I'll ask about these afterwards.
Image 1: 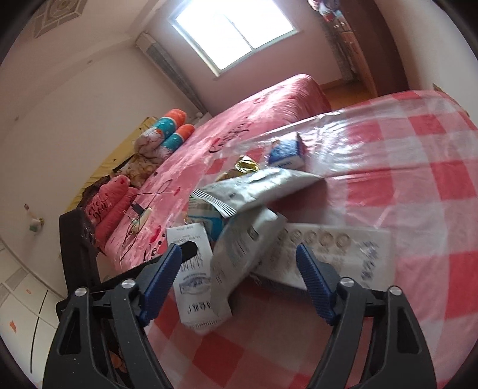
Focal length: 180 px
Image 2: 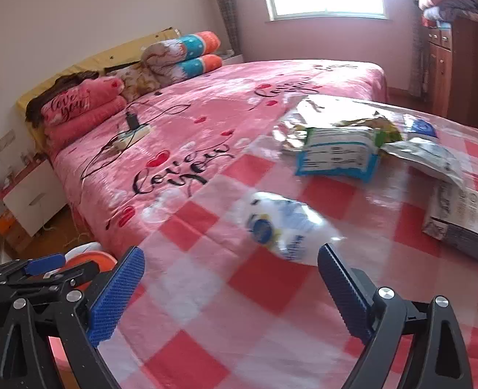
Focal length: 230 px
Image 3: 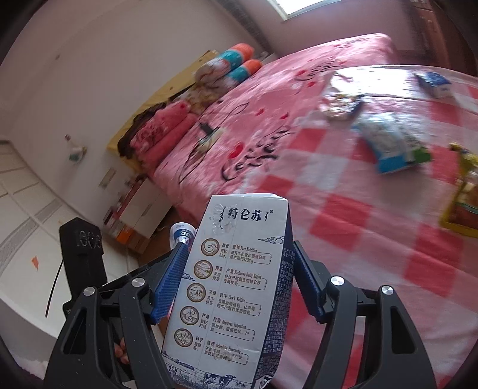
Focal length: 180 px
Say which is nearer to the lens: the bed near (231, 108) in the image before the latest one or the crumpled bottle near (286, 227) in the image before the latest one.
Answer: the crumpled bottle
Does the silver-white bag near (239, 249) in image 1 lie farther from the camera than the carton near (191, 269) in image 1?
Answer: nope
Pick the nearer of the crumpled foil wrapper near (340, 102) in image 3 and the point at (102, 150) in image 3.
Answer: the crumpled foil wrapper near (340, 102) in image 3
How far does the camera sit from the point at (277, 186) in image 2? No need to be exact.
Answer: ~26 cm
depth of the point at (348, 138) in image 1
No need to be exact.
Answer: ~24 cm
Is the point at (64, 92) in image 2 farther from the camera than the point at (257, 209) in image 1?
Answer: yep
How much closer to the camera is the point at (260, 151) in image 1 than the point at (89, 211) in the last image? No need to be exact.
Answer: 125 cm
